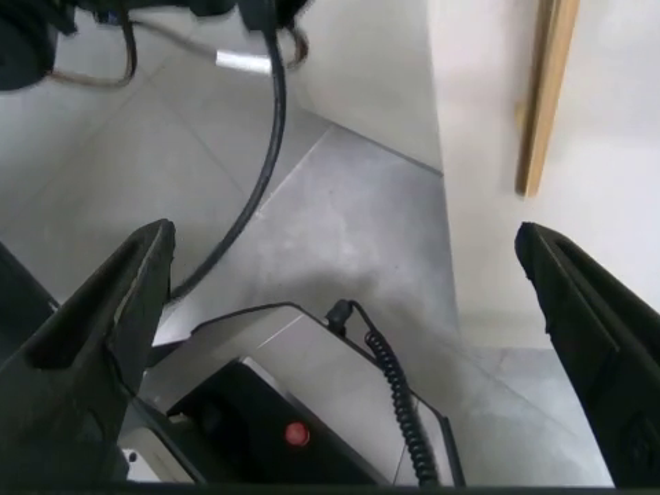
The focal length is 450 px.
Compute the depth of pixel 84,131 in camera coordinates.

Around 619 mm

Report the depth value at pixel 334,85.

Around 797 mm

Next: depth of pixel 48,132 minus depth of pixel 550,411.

Around -99 mm

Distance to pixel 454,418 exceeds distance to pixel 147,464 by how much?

Around 324 mm

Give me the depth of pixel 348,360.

Around 645 mm

